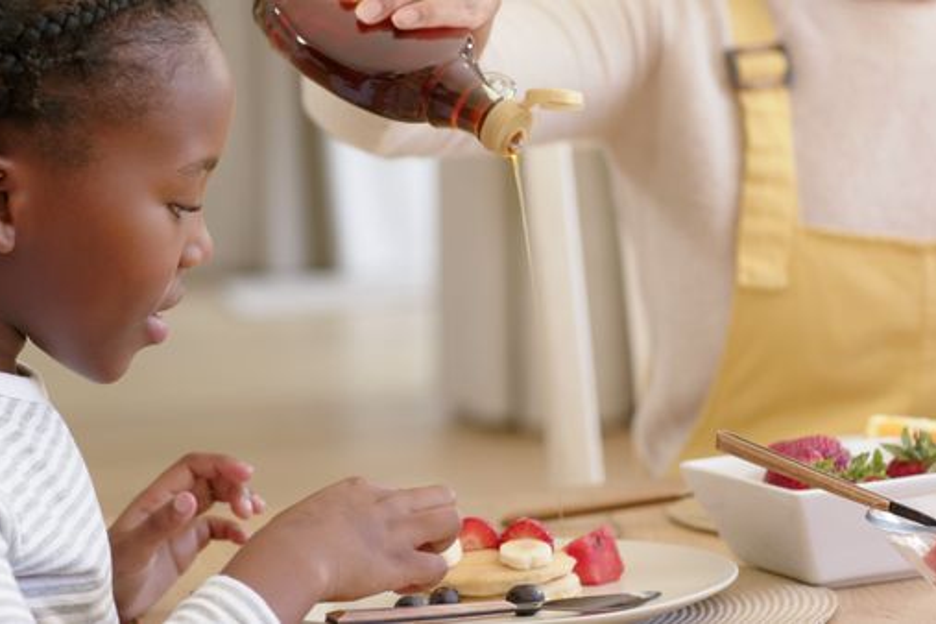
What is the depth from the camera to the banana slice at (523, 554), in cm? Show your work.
Edge pixels: (498, 553), (554, 553)
Actual span parallel to the image plane ≈ 3.2 cm
Span in pixels = 554 − 498 = 56 px
Focal length ≈ 3300 px
Depth = focal length × actual span / span in pixels = 3300 × 3.2 / 56 = 188.6 cm
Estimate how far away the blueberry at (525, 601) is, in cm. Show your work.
Edge pixels: (505, 598), (545, 598)
Actual span parallel to the image plane ≈ 2.3 cm
Span in pixels = 545 − 505 = 40 px
Depth = focal length × actual span / span in pixels = 3300 × 2.3 / 40 = 189.7 cm
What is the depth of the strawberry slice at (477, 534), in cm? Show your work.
Edge pixels: (459, 535), (500, 535)
Actual span parallel to the image plane ≈ 2.4 cm
Span in pixels = 500 − 459 = 41 px
Depth = focal length × actual span / span in pixels = 3300 × 2.4 / 41 = 193.2 cm
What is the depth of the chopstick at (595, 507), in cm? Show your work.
Edge pixels: (501, 521), (688, 494)
Actual span parallel to the image plane ≈ 12.5 cm
Span in pixels = √((688 − 501)² + (521 − 494)²) = 189 px
Depth = focal length × actual span / span in pixels = 3300 × 12.5 / 189 = 218.3 cm
